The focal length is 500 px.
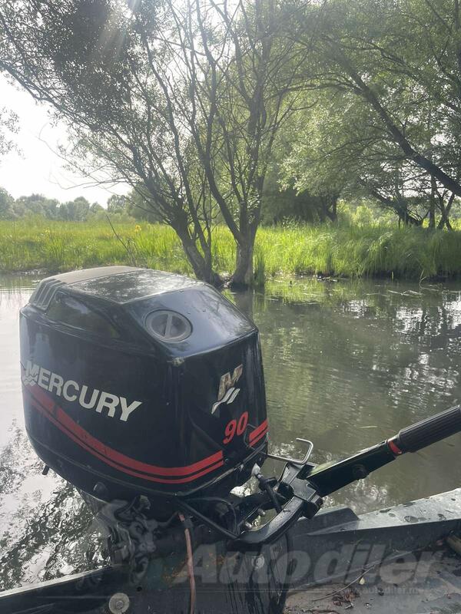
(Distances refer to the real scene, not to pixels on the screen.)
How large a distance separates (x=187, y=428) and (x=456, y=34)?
359 inches

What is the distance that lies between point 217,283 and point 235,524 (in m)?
7.98

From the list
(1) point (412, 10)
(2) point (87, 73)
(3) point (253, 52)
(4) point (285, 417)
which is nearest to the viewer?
(4) point (285, 417)

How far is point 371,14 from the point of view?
8.45 meters

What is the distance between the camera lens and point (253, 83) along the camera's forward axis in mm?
7672

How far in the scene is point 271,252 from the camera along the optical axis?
12.1m

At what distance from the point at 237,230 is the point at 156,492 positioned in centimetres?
780

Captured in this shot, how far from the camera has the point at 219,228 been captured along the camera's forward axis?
47.0 ft

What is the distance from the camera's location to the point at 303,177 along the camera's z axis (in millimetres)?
11852

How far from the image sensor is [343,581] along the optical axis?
5.80 feet

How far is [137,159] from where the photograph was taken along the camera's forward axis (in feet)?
23.3

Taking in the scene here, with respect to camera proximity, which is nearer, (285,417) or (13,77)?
(285,417)

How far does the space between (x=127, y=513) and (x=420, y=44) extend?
31.3 ft

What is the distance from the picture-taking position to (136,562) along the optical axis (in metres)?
1.44

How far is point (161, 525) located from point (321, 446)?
181 centimetres

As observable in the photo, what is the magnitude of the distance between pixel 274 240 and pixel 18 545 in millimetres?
12085

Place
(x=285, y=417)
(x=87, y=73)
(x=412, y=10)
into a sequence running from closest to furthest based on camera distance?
(x=285, y=417) < (x=87, y=73) < (x=412, y=10)

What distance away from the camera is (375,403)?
12.9 feet

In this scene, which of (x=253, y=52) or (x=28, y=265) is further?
(x=28, y=265)

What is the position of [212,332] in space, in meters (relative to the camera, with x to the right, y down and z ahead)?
(-0.06, 0.09, 1.74)

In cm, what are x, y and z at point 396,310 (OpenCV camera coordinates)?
(256, 5, 766)

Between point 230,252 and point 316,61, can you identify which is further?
point 230,252

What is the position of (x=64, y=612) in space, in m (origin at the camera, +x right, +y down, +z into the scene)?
(-0.48, 0.89, 1.44)
